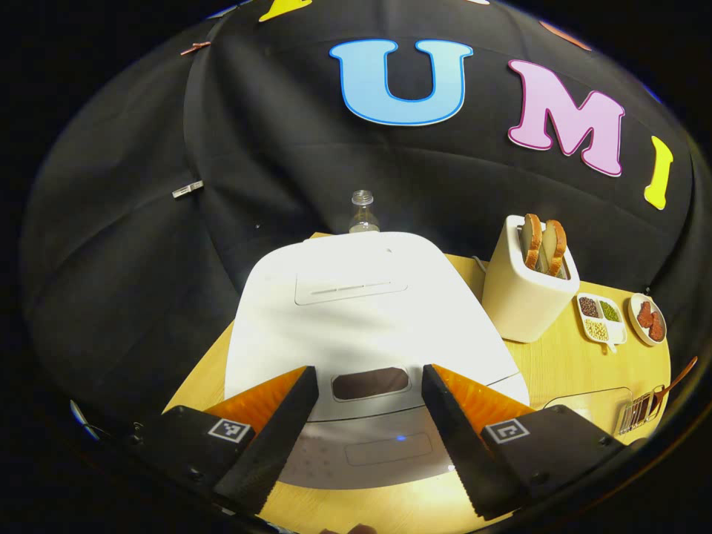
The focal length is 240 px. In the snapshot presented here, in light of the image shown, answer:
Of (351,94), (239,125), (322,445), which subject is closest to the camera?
(322,445)

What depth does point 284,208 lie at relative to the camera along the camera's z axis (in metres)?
0.631

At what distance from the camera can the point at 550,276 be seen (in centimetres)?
24.0

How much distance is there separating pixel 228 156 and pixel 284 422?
0.719 metres

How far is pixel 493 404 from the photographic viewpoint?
0.082 m

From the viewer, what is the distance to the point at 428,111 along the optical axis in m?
0.379

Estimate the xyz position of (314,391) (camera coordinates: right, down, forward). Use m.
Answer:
(-0.029, 0.095, 0.139)

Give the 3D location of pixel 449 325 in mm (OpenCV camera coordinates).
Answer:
(78, 56, 184)

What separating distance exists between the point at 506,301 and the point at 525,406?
276mm

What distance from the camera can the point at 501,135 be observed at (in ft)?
1.179

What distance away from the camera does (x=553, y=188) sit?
0.373 meters

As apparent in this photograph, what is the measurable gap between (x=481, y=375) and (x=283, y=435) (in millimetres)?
141

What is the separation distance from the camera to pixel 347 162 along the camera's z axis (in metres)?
0.500

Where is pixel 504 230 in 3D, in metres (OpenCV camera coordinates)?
(0.260, -0.075, 0.354)

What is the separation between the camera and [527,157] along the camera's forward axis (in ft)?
1.196

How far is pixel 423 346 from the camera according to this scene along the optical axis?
0.560 ft

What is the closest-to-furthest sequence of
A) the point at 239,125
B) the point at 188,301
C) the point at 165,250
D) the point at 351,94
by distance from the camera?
the point at 351,94, the point at 239,125, the point at 165,250, the point at 188,301

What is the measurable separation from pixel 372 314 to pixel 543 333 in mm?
374

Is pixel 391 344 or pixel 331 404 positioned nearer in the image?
pixel 331 404

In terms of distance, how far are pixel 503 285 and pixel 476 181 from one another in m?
0.284

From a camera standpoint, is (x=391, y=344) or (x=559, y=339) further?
(x=559, y=339)

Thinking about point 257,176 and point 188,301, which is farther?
point 188,301

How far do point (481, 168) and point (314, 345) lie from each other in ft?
1.654
